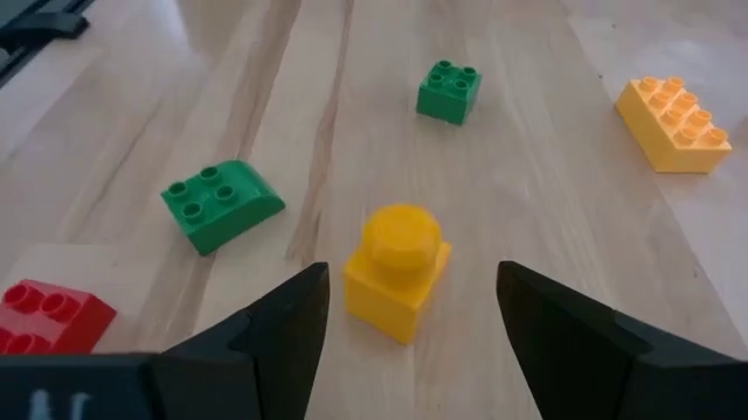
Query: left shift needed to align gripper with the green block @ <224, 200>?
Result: Yep.
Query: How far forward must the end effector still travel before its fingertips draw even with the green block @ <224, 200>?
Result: Approx. 0.057 m.
